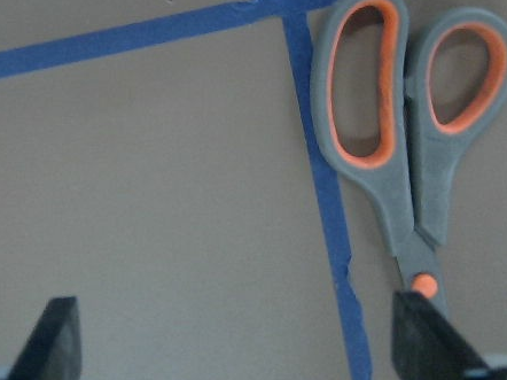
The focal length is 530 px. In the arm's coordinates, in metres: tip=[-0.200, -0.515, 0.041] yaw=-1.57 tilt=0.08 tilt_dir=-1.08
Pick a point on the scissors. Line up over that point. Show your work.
Scissors: pixel (405, 178)
Spot straight below the gripper: (213, 251)
Gap right in the image ≈ 0.071 m
Gap up in the image ≈ 0.031 m
Image right, in the arm's axes = (cos(yaw), sin(yaw)) = (cos(-1.57), sin(-1.57)) = (0.001, -1.000)
Image up, in the arm's axes = (-sin(yaw), cos(yaw)) = (1.000, 0.001)
Move = gap right * image right + gap up * image up = 0.071 * (0.001, -1.000) + 0.031 * (1.000, 0.001) = (0.031, -0.071) m
Goal = tip + move = (-0.200, -0.515) + (0.031, -0.071) = (-0.169, -0.586) m
Length of the move = sqrt(0.031^2 + (-0.071)^2) = 0.077 m
Lined up to begin with (within 0.02 m)? 0.077 >= 0.02, so no
